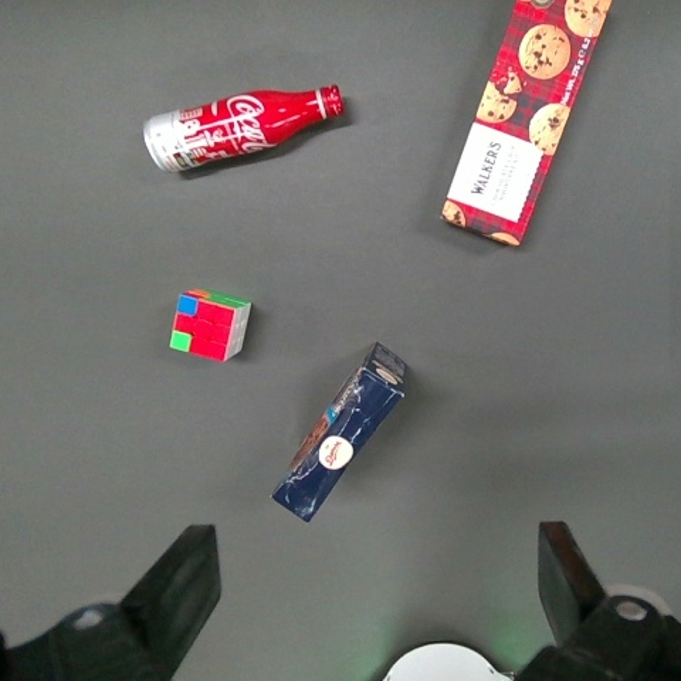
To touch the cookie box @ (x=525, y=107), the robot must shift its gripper 4 inches right, 8 inches up and 14 inches forward.
